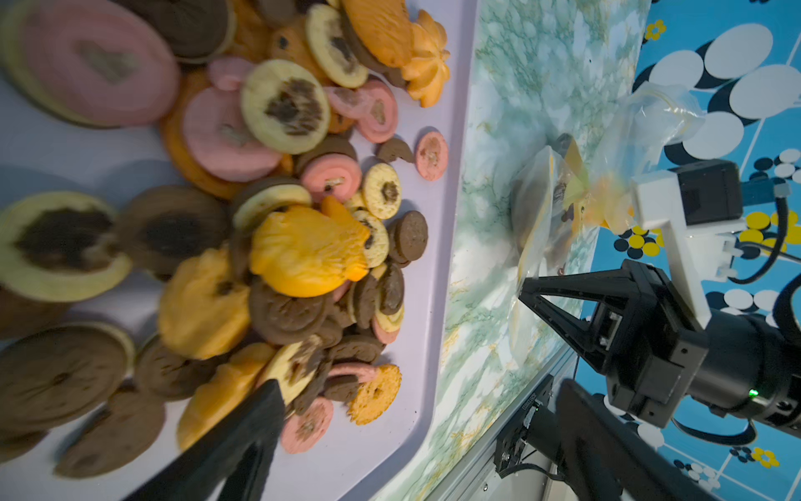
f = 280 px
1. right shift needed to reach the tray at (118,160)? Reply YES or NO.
NO
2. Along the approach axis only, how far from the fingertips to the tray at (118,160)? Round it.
About 3 centimeters, forward only.
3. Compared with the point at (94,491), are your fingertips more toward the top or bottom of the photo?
The fingertips are closer to the top edge than the point at (94,491).
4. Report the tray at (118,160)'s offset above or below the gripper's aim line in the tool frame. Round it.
Go 7 centimeters up.
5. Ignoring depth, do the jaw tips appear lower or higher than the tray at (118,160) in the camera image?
In the camera image, the jaw tips appear lower than the tray at (118,160).
